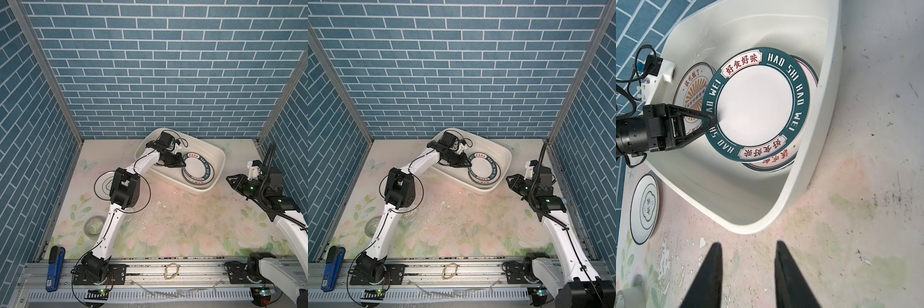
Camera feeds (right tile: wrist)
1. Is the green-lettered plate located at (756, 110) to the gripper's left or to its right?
right
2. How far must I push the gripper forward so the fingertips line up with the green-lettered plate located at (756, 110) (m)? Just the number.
0.24
